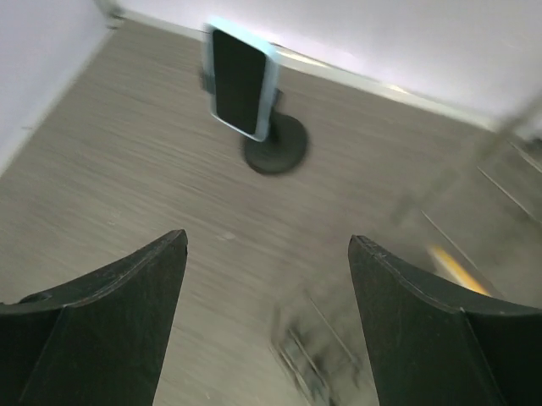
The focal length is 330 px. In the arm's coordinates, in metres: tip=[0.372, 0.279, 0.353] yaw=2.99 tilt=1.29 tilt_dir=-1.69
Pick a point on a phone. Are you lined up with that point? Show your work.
Phone: at (240, 80)
Where the gripper would land if it went straight down: (294, 312)
Offset right in the image ≈ -0.048 m
Offset up in the image ≈ 0.233 m
Image right, in the arm's axes = (cos(yaw), sin(yaw)) = (cos(2.99), sin(2.99)) = (-0.989, 0.151)
Image up, in the arm's axes = (-sin(yaw), cos(yaw)) = (-0.151, -0.989)
Move = offset right · image right + offset up · image up = -0.048 · (-0.989, 0.151) + 0.233 · (-0.151, -0.989) = (0.012, -0.238) m
Target = tip + move = (0.372, 0.279) + (0.012, -0.238) = (0.384, 0.041) m
Distance to move = √(0.012² + (-0.238)²) = 0.238 m
Lined up (within 0.02 m)? 0.238 ≥ 0.02, so no
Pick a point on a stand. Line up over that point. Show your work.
Stand: at (277, 144)
Where the gripper would land if it went straight down: (294, 312)
Offset right in the image ≈ -0.021 m
Offset up in the image ≈ 0.259 m
Image right, in the arm's axes = (cos(yaw), sin(yaw)) = (cos(2.99), sin(2.99)) = (-0.989, 0.151)
Image up, in the arm's axes = (-sin(yaw), cos(yaw)) = (-0.151, -0.989)
Move = offset right · image right + offset up · image up = -0.021 · (-0.989, 0.151) + 0.259 · (-0.151, -0.989) = (-0.018, -0.259) m
Target = tip + move = (0.372, 0.279) + (-0.018, -0.259) = (0.354, 0.020) m
Distance to move = √((-0.018)² + (-0.259)²) = 0.260 m
Lined up already (within 0.02 m)? 0.260 ≥ 0.02, so no
